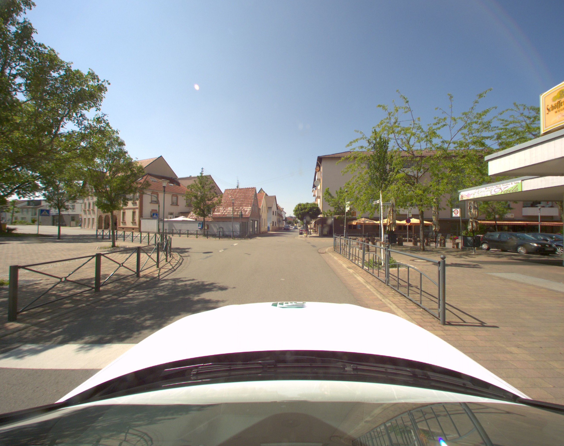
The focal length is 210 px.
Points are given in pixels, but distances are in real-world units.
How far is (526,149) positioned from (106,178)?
722 inches

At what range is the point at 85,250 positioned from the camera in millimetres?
13077

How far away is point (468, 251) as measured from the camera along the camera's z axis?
40.1 feet

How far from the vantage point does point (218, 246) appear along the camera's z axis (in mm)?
16242

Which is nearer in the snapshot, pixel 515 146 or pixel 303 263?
pixel 515 146

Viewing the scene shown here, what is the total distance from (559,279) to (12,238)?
3573 cm

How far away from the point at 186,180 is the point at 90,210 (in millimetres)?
21607

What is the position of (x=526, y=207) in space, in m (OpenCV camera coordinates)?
(33.78, -2.00, 29.58)

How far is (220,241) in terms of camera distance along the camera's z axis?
66.4ft

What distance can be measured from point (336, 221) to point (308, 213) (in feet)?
17.9

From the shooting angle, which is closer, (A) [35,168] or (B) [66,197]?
(A) [35,168]

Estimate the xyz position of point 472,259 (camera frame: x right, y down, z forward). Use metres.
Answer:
(7.76, 1.56, 8.78)

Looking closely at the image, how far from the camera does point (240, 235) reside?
2698 centimetres

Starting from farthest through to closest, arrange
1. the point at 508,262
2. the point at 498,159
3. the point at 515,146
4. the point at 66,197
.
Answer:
the point at 66,197
the point at 508,262
the point at 498,159
the point at 515,146

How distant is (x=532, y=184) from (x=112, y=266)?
15330mm

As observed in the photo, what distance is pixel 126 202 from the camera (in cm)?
1487

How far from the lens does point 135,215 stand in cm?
3478

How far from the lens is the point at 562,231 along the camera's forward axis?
7.75 metres

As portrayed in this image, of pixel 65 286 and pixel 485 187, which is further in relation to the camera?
pixel 485 187

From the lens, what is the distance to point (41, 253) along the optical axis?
1106cm

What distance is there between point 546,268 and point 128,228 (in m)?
45.9

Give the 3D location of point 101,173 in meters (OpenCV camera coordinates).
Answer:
(-12.73, -3.28, 14.59)

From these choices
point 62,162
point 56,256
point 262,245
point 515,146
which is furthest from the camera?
point 262,245
